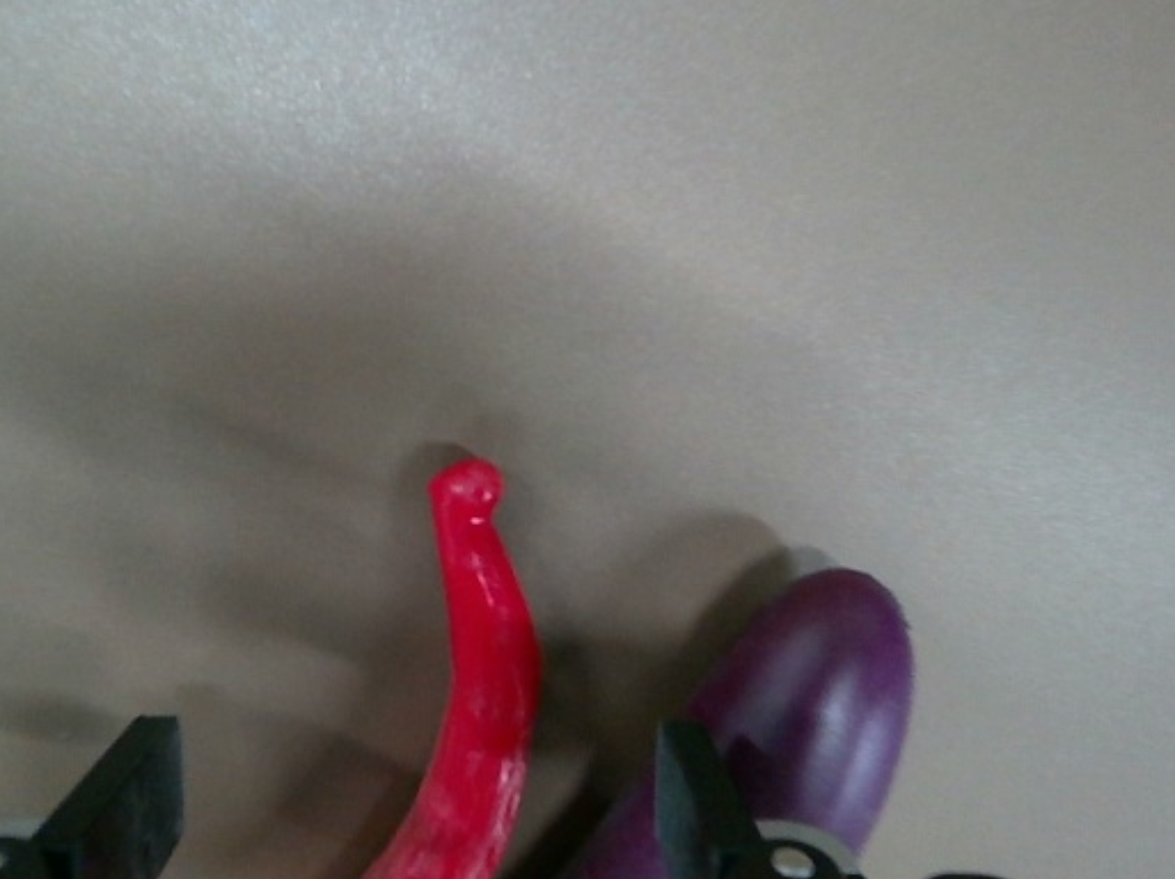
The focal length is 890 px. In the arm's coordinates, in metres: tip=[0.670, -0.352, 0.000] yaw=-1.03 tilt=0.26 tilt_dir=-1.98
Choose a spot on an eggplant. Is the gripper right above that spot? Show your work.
Eggplant: pixel (809, 694)
Spot straight below the gripper: (420, 745)
Error right in the picture ≈ 0.064 m
Error up in the picture ≈ 0.017 m
Picture right, in the arm's axes = (cos(yaw), sin(yaw)) = (cos(-1.03), sin(-1.03)) = (0.515, -0.857)
Picture up, in the arm's axes = (-sin(yaw), cos(yaw)) = (0.857, 0.515)
Move = error right * picture right + error up * picture up = 0.064 * (0.515, -0.857) + 0.017 * (0.857, 0.515) = (0.048, -0.046) m
Goal = tip + move = (0.670, -0.352) + (0.048, -0.046) = (0.718, -0.398) m
Length of the move = sqrt(0.048^2 + (-0.046)^2) = 0.066 m
Lined up (within 0.02 m)? 0.066 >= 0.02, so no
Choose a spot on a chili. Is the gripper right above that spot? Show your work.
Chili: pixel (475, 745)
Spot straight below the gripper: (420, 745)
Error right in the picture ≈ 0.009 m
Error up in the picture ≈ 0.004 m
Picture right, in the arm's axes = (cos(yaw), sin(yaw)) = (cos(-1.03), sin(-1.03)) = (0.515, -0.857)
Picture up, in the arm's axes = (-sin(yaw), cos(yaw)) = (0.857, 0.515)
Move = error right * picture right + error up * picture up = 0.009 * (0.515, -0.857) + 0.004 * (0.857, 0.515) = (0.008, -0.006) m
Goal = tip + move = (0.670, -0.352) + (0.008, -0.006) = (0.678, -0.358) m
Length of the move = sqrt(0.008^2 + (-0.006)^2) = 0.010 m
Lined up (within 0.02 m)? 0.010 < 0.02, so yes
